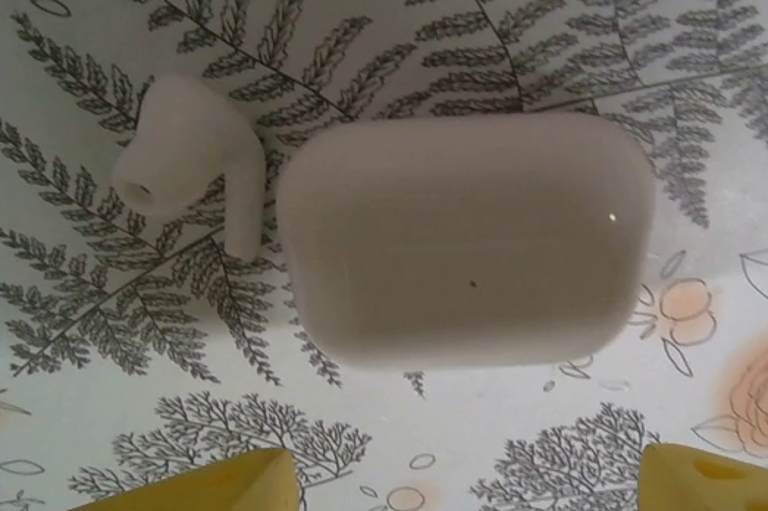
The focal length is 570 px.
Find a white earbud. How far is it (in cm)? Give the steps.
Location: (193, 137)
Edge pixels: (184, 212), (233, 105)
Size in pixels = √((233 - 184)² + (212 - 105)²) = 118 px
True size ≈ 2.1 cm
Distance = focal length · true size / size in pixels = 570 · 2.1 / 118 = 10.1 cm
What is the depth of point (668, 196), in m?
0.11
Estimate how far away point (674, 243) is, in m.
0.11
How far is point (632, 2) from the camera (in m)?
0.09
